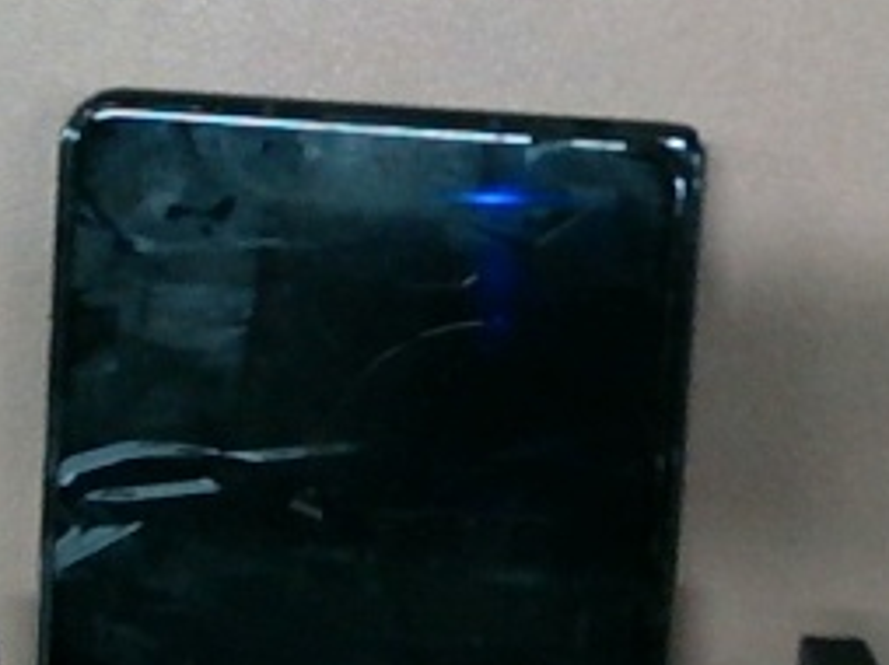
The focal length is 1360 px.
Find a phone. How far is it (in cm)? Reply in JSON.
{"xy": [376, 344], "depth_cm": 14.9}
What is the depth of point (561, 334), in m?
0.148
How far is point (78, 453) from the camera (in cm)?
15.1
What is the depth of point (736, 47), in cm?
15.7
